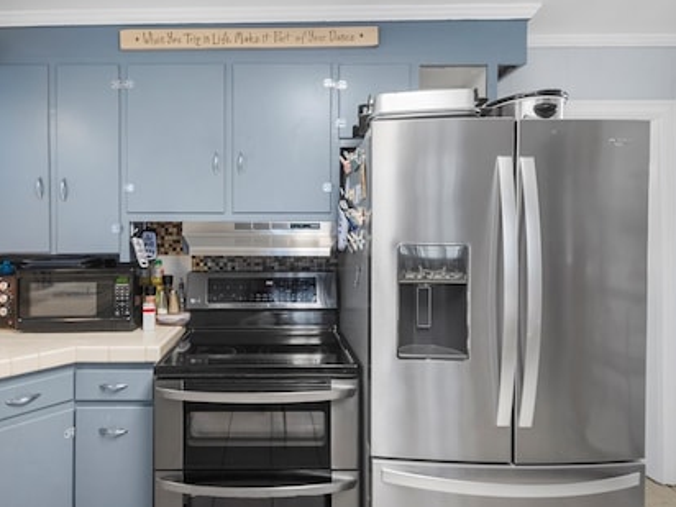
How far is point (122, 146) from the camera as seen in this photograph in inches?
92.5

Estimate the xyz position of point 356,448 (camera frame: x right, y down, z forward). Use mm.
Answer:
(65, 732, 1863)

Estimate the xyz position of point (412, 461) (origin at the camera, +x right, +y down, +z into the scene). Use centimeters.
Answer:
(25, 73, 175)

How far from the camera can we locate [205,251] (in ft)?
7.91

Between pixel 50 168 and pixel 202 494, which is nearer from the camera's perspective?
pixel 202 494

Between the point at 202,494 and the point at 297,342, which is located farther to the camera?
the point at 297,342

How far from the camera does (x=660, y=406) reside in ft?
9.70

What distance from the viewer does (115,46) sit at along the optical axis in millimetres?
2363

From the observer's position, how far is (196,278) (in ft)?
8.12

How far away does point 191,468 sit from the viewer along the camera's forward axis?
5.93 feet

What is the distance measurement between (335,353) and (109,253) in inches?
48.0

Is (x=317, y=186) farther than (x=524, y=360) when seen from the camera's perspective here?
Yes

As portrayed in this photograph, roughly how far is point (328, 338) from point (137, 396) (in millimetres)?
921

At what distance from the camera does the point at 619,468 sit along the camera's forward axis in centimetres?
181

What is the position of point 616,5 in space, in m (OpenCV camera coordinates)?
(1.31, -1.18, 2.60)

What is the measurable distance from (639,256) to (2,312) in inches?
103

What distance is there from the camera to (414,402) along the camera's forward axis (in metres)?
1.75

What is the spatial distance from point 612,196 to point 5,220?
2.58 m

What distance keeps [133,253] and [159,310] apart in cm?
32

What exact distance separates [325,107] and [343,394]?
134 centimetres

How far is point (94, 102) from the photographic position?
2344 mm
